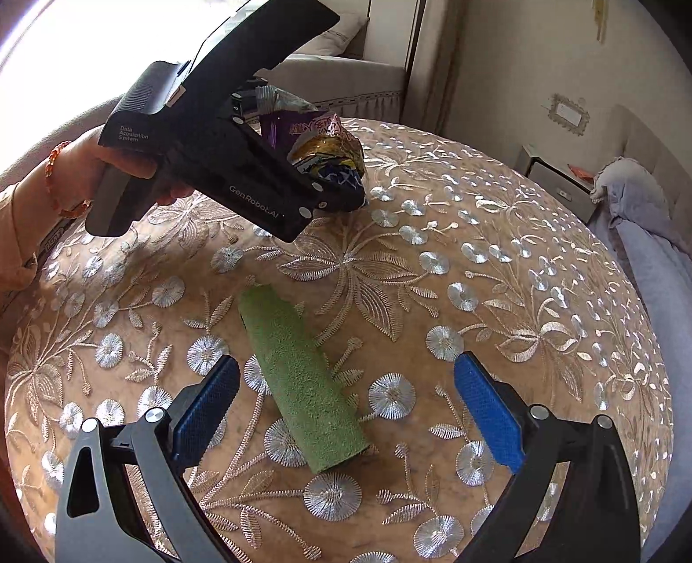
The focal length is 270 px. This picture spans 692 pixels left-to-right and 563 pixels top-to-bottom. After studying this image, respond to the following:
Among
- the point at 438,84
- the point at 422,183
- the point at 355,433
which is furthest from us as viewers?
the point at 438,84

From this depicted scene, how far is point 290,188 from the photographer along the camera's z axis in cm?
12.8

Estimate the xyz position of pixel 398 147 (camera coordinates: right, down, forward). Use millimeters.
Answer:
(78, -197, 359)

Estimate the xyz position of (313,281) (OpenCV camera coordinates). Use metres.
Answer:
(-0.021, 0.000, 0.170)

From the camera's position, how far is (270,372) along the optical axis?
10.6 centimetres

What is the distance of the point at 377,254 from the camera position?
0.19 meters

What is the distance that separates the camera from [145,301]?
0.14 m

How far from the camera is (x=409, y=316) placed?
0.16 metres

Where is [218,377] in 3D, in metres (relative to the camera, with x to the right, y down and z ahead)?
(-0.048, 0.036, 0.090)

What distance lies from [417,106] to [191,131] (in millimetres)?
1324

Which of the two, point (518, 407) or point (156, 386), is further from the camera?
point (156, 386)

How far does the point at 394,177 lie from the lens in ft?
0.94

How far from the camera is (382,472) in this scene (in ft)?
0.33

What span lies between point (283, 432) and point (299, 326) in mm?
51

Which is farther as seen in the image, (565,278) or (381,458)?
(565,278)

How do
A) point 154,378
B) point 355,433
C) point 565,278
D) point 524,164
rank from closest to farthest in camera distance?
point 355,433
point 154,378
point 565,278
point 524,164

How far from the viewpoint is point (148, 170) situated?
9.8 centimetres

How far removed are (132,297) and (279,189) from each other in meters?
0.13

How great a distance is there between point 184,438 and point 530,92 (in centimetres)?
189.8

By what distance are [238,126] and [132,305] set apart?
13.1 centimetres

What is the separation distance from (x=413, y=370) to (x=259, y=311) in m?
0.09

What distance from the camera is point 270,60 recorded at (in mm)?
81

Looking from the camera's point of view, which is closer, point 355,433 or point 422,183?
point 355,433
